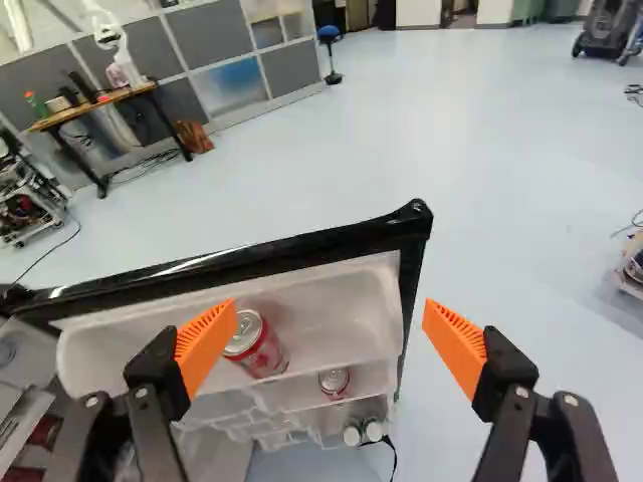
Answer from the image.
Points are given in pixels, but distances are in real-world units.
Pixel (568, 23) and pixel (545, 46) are 8ft apart.
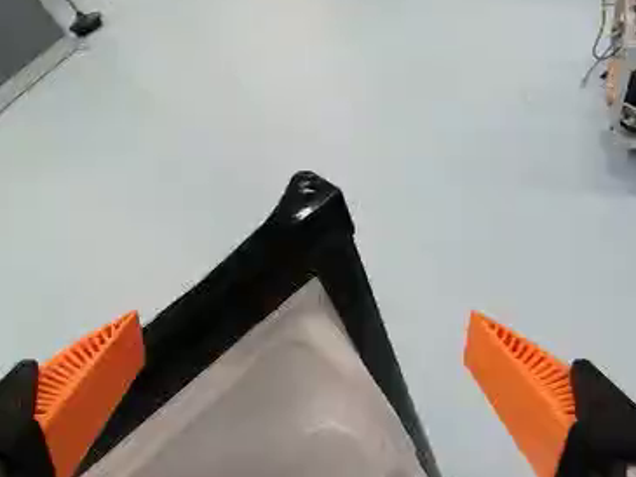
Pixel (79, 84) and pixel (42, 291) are 6ft apart.
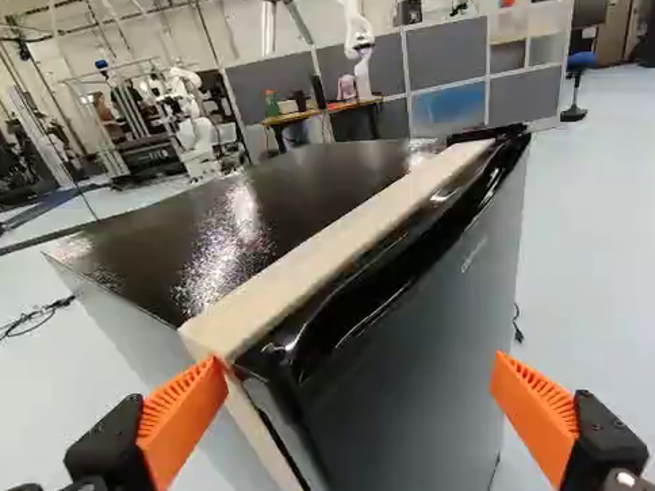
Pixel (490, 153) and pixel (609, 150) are 11ft apart.
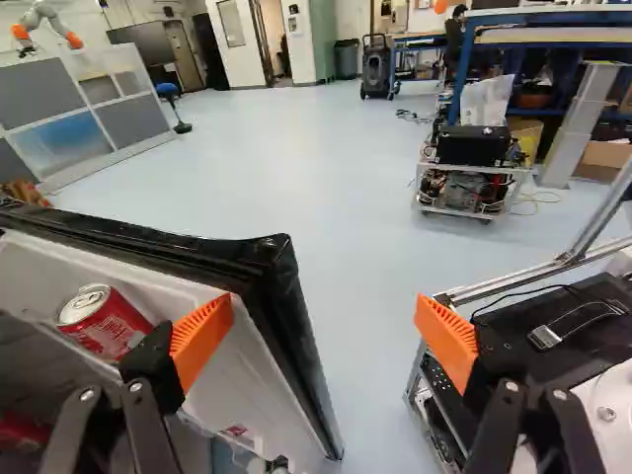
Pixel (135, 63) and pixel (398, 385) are 15ft apart.
